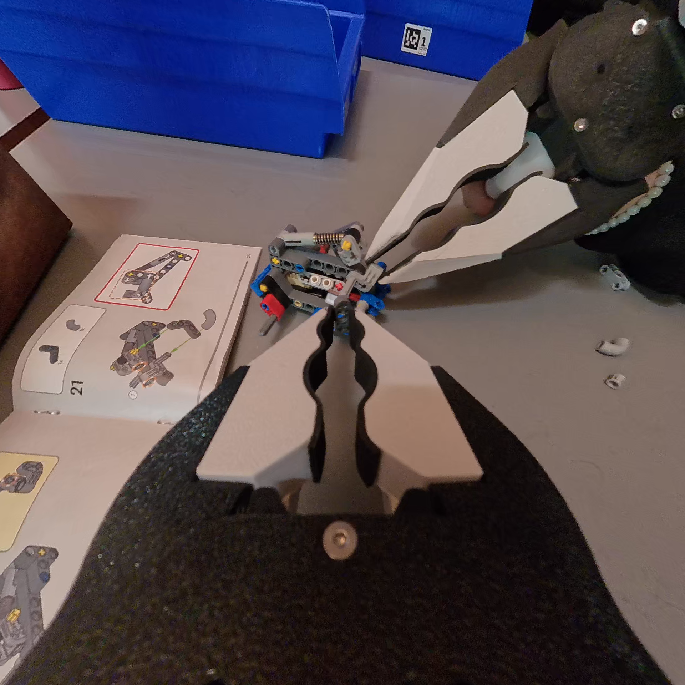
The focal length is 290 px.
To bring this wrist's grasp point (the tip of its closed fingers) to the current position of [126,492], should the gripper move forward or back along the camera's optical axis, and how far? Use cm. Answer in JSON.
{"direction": "back", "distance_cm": 9.1}

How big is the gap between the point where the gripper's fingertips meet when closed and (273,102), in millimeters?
212

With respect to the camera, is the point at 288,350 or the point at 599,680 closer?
the point at 599,680

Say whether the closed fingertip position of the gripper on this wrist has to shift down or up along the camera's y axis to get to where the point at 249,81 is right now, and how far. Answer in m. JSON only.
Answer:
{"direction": "up", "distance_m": 0.191}

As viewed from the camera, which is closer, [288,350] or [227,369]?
[288,350]

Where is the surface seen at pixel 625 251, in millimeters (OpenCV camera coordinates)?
(215, -69, 218)

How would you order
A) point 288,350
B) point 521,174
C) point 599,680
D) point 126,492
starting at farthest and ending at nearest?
point 521,174
point 288,350
point 126,492
point 599,680

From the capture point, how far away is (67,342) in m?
0.158

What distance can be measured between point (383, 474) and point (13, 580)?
0.532 ft

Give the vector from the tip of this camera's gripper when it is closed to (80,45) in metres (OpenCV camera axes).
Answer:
(-0.200, -0.212, 0.067)

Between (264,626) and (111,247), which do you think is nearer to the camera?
(264,626)

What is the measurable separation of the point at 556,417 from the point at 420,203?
0.487ft

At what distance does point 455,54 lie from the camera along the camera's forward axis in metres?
0.438

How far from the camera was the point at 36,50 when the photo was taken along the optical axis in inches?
8.87

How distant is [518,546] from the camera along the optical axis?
53mm

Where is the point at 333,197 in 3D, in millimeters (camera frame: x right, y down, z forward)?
(-8, -128, 255)

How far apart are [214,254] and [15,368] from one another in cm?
12.6

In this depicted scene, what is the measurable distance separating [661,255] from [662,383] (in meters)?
0.093

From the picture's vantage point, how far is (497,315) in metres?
0.206

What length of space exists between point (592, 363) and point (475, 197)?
5.36 inches

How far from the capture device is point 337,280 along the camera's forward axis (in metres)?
0.164

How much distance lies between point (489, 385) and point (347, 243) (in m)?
0.123

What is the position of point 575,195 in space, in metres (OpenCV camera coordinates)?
(0.115, -0.073, 0.142)

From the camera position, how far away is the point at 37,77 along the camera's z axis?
0.245 metres

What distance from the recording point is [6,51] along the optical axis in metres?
0.230

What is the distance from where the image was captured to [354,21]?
0.316m

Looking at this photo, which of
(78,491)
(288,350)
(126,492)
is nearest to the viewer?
(126,492)
